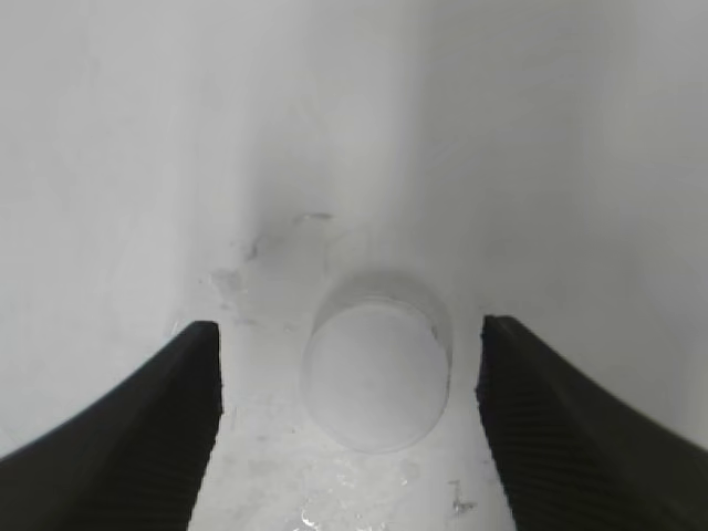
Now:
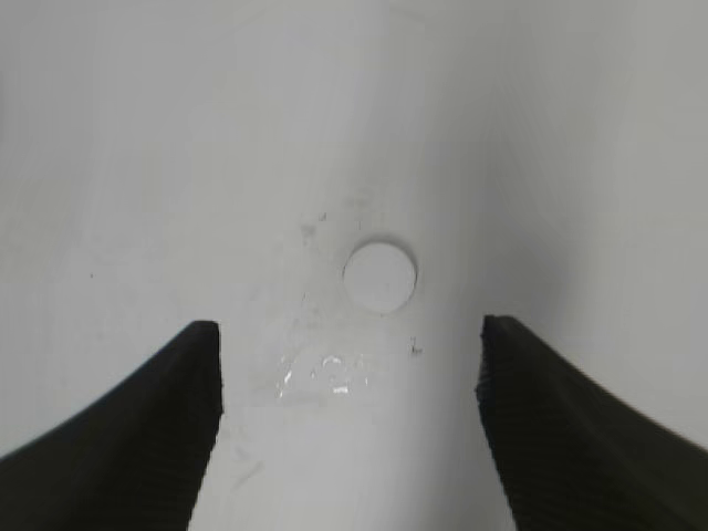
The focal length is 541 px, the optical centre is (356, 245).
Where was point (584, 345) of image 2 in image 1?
out of view
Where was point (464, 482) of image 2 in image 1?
out of view
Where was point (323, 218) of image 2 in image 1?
[250, 254]
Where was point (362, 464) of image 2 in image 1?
out of view
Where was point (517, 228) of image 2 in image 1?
[659, 235]
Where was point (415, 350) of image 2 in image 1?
[461, 498]
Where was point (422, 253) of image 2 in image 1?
[455, 307]
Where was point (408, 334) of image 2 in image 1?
[445, 469]
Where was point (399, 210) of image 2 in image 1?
[400, 222]
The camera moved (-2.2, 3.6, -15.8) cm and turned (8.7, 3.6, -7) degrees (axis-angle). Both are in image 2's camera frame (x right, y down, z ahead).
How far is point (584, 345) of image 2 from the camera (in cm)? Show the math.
Match in image 1: out of view, so can't triangulate
Depth by eye ≈ 28.8 cm
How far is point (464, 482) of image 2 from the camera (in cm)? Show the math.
Match in image 1: out of view, so can't triangulate
Depth by eye ≈ 28.8 cm
